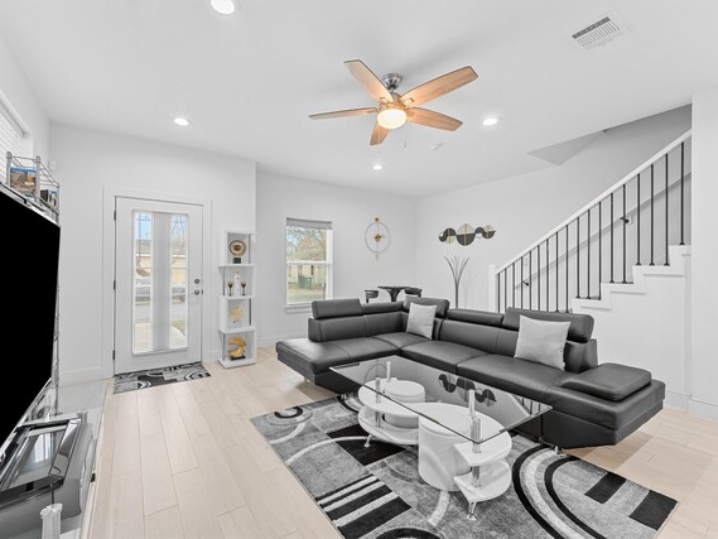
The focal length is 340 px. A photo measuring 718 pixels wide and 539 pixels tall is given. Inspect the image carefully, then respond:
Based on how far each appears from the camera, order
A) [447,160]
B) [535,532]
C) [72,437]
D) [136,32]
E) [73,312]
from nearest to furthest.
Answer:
[72,437] → [535,532] → [136,32] → [73,312] → [447,160]

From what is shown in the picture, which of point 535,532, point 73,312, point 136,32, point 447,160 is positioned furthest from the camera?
point 447,160

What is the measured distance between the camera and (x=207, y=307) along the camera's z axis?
4.38 meters

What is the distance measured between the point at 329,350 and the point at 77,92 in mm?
3260

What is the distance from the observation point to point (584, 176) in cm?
486

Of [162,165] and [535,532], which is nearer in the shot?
[535,532]

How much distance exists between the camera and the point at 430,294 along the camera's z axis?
7.08 metres

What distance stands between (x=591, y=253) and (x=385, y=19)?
163 inches

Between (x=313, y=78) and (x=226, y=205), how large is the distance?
2409 millimetres

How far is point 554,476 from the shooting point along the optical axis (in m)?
2.13

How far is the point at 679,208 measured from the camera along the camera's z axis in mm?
3816

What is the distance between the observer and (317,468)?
7.06 feet

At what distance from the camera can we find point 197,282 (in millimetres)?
4304

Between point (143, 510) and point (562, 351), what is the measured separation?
317cm

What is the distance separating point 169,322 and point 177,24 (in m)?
3.22

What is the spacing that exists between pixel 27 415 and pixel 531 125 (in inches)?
176

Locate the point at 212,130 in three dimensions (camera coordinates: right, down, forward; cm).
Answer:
(-162, -153, 369)

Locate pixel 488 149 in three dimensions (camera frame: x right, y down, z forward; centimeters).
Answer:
(166, -154, 444)

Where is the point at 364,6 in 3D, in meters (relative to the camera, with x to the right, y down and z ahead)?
(0.03, -1.53, 1.99)

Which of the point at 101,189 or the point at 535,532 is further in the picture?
the point at 101,189

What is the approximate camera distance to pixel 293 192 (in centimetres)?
569

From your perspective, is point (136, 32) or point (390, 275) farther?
point (390, 275)

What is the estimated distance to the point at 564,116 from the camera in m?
3.46
